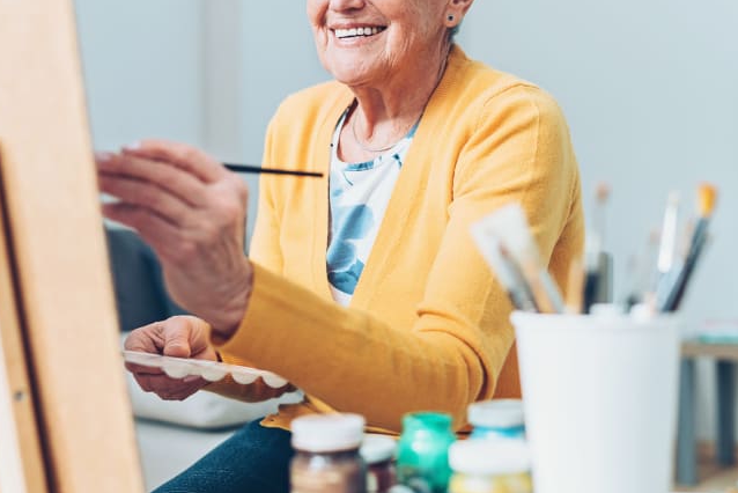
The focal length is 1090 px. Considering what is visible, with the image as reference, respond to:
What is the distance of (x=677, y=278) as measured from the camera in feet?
2.13

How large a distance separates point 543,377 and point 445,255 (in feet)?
1.55

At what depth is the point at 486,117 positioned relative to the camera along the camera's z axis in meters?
1.20

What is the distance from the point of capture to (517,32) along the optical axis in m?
4.49

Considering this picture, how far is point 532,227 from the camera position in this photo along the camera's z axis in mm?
1143

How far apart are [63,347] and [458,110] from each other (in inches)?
25.0

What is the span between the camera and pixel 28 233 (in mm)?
746

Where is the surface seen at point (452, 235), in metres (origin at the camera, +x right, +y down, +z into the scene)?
(0.09, -0.01, 1.11)

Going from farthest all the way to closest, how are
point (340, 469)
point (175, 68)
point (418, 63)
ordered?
point (175, 68) > point (418, 63) > point (340, 469)

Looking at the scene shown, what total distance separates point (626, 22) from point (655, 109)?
36cm

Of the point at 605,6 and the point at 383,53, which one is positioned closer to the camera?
the point at 383,53

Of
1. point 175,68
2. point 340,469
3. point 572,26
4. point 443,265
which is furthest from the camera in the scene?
point 572,26

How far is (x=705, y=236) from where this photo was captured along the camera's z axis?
650 millimetres

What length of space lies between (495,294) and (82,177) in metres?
0.51

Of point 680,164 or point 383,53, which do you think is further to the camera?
point 680,164

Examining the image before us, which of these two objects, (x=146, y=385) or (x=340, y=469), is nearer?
(x=340, y=469)

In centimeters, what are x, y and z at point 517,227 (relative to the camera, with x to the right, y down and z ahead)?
(9, -1, 66)

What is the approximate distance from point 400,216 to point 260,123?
2.75 metres

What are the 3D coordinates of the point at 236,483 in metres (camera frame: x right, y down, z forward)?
(-0.14, 0.25, 1.16)

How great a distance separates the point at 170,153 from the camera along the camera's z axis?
0.77 m

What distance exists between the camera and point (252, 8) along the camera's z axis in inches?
150

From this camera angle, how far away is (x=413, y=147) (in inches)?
49.5

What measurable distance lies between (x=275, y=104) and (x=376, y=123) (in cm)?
263
